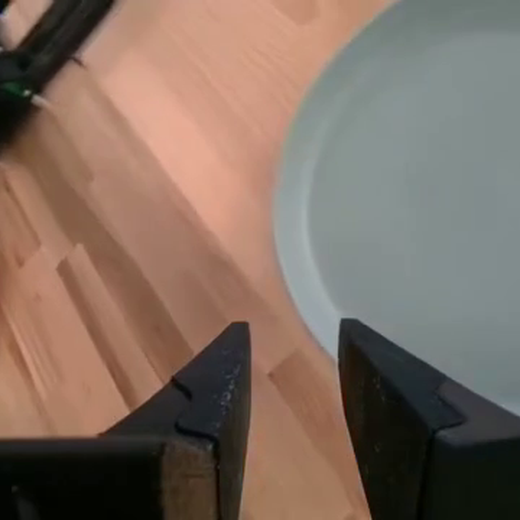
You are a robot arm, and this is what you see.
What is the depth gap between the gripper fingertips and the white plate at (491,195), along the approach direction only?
About 3.7 inches
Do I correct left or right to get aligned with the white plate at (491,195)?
Right
